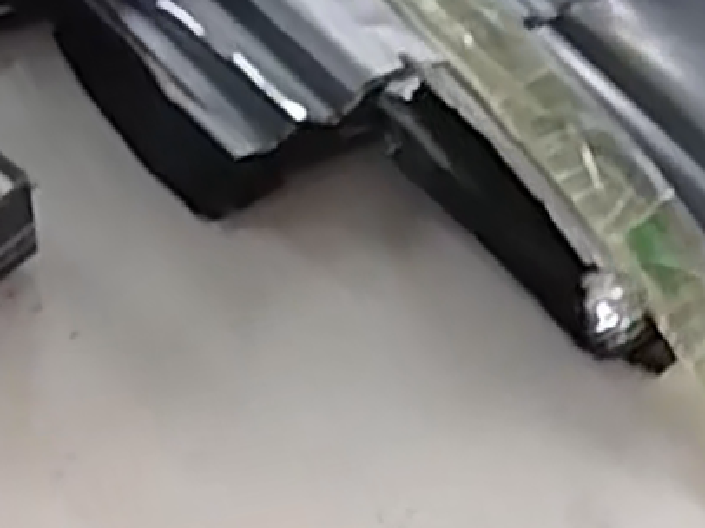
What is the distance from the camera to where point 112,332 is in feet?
2.195

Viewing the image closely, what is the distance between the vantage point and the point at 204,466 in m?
0.620

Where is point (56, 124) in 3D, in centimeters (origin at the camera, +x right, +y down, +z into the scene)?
(-16.9, -8.0, 76.1)

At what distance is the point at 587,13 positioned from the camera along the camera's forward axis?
78.1 cm

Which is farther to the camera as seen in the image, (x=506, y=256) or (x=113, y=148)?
(x=113, y=148)

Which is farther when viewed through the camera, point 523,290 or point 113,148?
point 113,148

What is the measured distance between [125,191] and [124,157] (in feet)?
0.081

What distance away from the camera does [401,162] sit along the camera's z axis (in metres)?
0.711

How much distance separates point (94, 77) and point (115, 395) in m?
0.217

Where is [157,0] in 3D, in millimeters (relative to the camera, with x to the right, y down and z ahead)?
(-111, -150, 765)

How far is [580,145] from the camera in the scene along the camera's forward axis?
71.6 cm

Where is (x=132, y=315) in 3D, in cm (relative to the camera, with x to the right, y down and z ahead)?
(-11.1, 2.6, 67.5)

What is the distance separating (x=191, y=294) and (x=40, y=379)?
9.2 centimetres

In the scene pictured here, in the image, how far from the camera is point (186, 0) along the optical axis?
770 millimetres

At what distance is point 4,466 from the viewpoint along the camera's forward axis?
60.2 cm

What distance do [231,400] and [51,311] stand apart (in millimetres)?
104

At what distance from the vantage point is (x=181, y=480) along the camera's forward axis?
61.3 cm

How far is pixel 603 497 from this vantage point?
0.619 meters

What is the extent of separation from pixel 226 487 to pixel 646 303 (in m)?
0.221

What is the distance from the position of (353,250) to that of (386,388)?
0.085 m
